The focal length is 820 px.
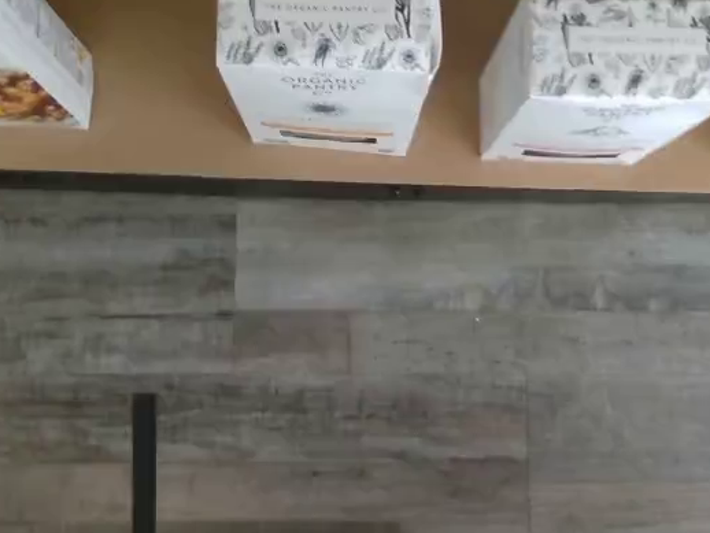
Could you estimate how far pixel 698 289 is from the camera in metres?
0.700

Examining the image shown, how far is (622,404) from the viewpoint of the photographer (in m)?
0.688

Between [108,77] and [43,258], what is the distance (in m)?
0.165

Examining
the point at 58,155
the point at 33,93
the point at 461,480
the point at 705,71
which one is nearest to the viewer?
the point at 705,71

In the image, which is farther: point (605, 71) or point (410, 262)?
point (410, 262)

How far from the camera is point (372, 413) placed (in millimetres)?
687

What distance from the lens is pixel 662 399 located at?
0.689 meters

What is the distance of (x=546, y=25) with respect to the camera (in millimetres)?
462

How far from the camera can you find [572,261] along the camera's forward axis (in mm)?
702

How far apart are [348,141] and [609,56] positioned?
8.18 inches

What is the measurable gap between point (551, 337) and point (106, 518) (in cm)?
39.4

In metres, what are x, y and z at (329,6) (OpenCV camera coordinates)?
(-0.014, -0.142, 0.455)

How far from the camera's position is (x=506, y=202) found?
27.89 inches

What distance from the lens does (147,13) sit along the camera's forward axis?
64.7cm

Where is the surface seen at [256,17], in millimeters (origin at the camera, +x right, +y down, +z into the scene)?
(-53, -136, 457)

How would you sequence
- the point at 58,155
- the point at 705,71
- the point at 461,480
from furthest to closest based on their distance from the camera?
1. the point at 461,480
2. the point at 58,155
3. the point at 705,71

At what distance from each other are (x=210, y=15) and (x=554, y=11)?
29.4 cm

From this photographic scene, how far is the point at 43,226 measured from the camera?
0.703 m

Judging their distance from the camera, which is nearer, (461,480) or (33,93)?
(33,93)

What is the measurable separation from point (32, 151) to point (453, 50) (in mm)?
330

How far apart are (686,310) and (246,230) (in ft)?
1.250

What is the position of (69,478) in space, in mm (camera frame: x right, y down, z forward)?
(-230, 171, 681)

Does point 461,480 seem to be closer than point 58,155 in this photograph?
No
